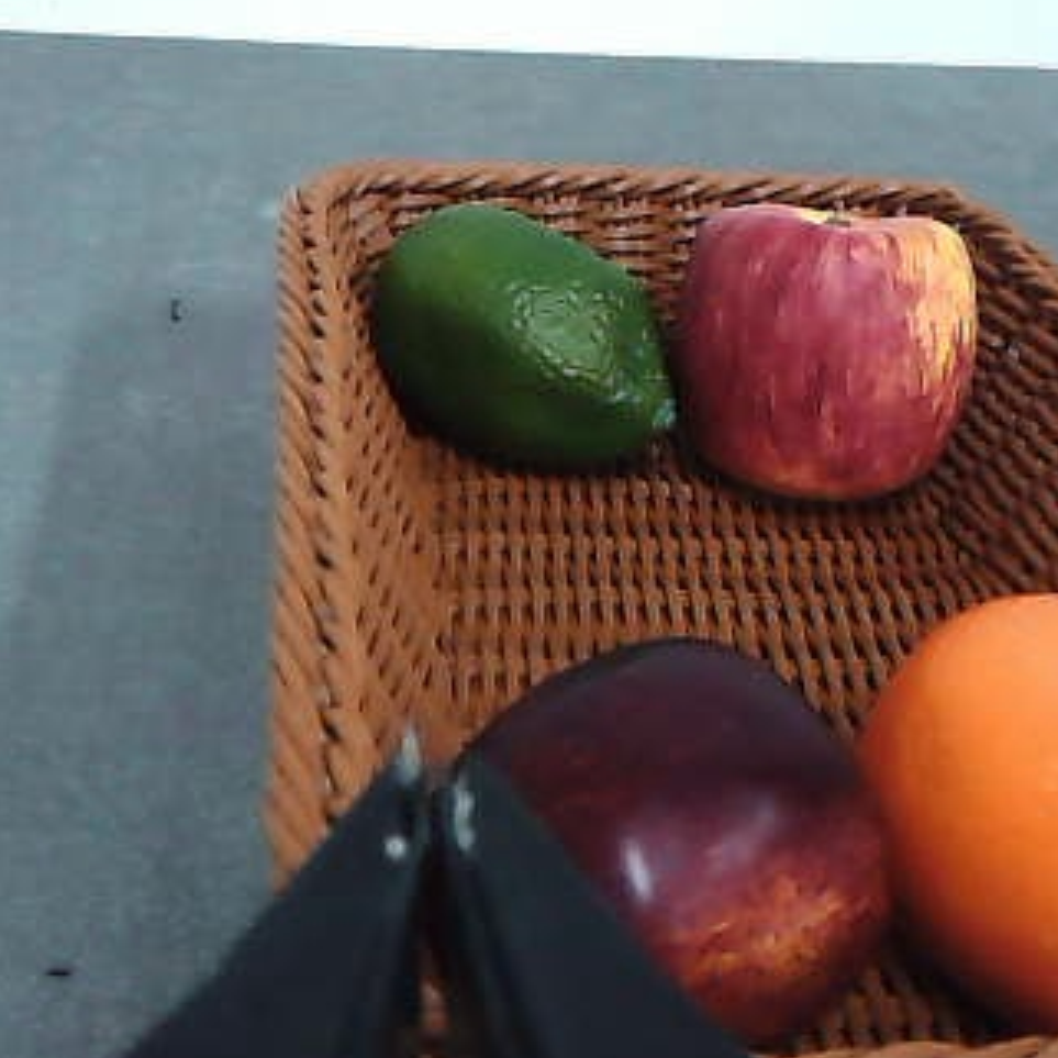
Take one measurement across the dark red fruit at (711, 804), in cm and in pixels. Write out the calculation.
Real span: about 5.6 cm
Endpoints: (590, 663), (856, 973)
Span in the image = sqrt((856 - 590)^2 + (973 - 663)^2) = 408 px
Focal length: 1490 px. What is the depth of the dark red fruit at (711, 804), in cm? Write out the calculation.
Depth = focal length * real span / span in the image = 1490 * 5.6 / 408 = 20.5 cm
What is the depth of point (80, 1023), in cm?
24.7
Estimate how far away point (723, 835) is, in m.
0.202
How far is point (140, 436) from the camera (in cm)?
40.4
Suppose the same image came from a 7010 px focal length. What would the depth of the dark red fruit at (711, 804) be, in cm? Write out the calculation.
Depth = focal length * real span / span in the image = 7010 * 5.6 / 408 = 96.2 cm
